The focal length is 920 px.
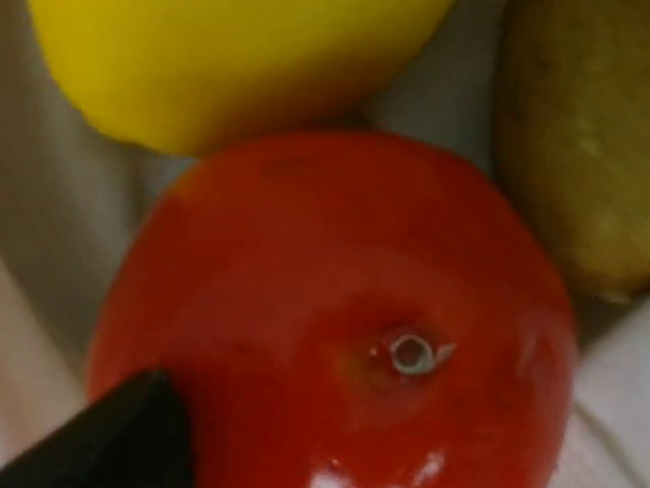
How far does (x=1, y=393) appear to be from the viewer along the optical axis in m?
0.148

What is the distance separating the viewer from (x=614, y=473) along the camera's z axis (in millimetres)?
143

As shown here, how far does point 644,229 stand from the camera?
0.138 metres

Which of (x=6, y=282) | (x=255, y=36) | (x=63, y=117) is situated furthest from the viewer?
(x=63, y=117)

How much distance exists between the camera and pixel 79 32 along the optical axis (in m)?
0.143

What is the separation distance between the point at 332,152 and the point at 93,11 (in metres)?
0.043

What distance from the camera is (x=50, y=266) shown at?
186 mm

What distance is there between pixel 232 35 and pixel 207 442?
5.7 cm

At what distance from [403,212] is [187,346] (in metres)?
0.032

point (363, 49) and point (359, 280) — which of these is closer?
point (359, 280)

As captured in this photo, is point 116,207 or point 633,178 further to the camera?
point 116,207

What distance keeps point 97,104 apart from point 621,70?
0.271 ft

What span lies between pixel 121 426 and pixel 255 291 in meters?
0.022

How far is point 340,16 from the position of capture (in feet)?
0.439

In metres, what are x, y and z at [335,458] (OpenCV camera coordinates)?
(0.001, 0.025, 0.111)

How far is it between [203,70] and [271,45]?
0.011 m

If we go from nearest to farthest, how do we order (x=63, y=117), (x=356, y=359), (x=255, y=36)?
(x=356, y=359), (x=255, y=36), (x=63, y=117)

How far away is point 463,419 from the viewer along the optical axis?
0.113m

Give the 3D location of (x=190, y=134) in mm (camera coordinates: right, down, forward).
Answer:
(-21, -18, 150)

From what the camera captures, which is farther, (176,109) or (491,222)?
(176,109)

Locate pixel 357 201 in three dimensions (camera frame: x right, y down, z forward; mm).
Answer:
(4, -5, 119)

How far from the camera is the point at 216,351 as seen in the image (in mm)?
115

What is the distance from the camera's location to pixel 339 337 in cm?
11.2
